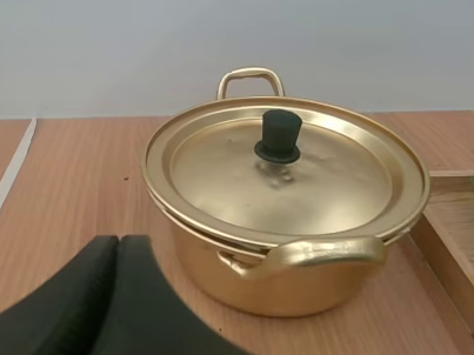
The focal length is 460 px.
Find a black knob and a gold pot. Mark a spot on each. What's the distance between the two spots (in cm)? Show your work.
Black knob: at (281, 133), depth: about 27.2 cm
Gold pot: at (284, 270), depth: about 20.7 cm
Gap across the image: about 6.7 cm
Depth gap = 27.2 - 20.7 = 6.5 cm
Distance = sqrt(gap across the image^2 + depth gap^2) = sqrt(6.7^2 + 6.5^2) = 9.3 cm
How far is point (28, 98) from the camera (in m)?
0.49
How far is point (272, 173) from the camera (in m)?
0.27
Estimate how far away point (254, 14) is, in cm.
44.5
